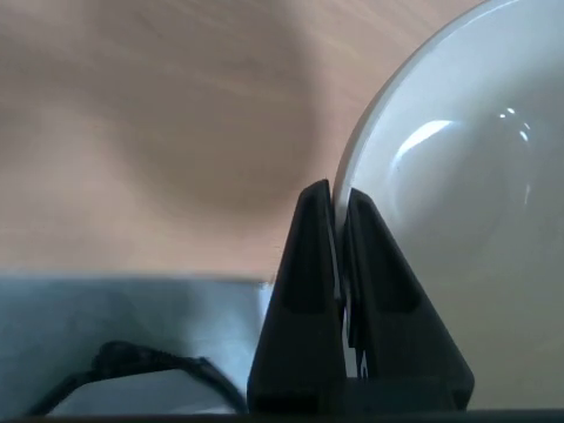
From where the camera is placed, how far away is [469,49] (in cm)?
12.9

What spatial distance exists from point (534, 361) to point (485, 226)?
63mm

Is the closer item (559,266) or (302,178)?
(559,266)

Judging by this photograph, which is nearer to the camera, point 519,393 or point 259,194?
point 519,393

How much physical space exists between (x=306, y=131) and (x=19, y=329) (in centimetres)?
80.9

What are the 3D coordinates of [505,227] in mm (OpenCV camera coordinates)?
(103, 7, 168)

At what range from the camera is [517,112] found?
0.153m

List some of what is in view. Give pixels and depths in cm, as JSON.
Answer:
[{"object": "bowl", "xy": [519, 201], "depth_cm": 16.6}]

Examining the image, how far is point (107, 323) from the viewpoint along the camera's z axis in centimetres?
87.1

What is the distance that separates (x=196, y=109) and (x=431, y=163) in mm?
122

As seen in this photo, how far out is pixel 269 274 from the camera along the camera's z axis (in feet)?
0.724

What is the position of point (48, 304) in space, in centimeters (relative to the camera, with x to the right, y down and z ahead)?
(-47.8, 19.3, 80.9)

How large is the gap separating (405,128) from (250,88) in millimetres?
110

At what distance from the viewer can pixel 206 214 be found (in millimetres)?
199

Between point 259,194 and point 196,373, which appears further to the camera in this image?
point 196,373

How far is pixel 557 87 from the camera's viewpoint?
142 millimetres

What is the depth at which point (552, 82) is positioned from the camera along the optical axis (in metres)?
0.141

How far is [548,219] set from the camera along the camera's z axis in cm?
16.5
